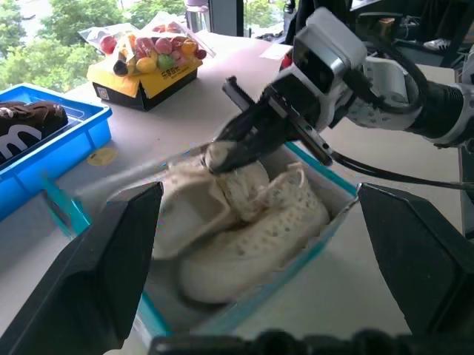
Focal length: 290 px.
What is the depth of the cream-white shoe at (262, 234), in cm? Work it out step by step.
Real size ≈ 14.2 cm
Opposite edges: (187, 295), (313, 193)
Size in the image = √((313 - 187)² + (295 - 193)²) = 162 px
Distance from the camera = focal length · real size / size in the image = 290 · 14.2 / 162 = 25.4 cm
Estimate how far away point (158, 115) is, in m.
0.552
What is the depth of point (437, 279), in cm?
6.4
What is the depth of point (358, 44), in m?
0.199
